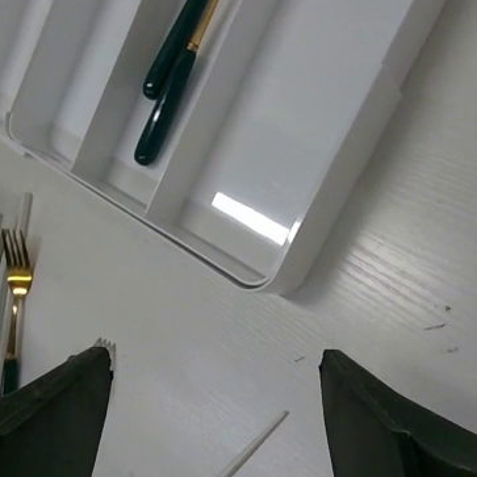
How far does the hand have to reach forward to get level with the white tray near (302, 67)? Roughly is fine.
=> 23 cm.
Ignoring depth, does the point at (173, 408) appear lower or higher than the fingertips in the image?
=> Lower.
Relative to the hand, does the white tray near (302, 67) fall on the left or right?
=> Right.
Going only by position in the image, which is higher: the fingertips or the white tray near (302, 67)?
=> The white tray near (302, 67).
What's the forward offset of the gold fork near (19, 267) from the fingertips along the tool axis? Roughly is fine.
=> 22 cm.
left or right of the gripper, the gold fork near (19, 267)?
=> Left.
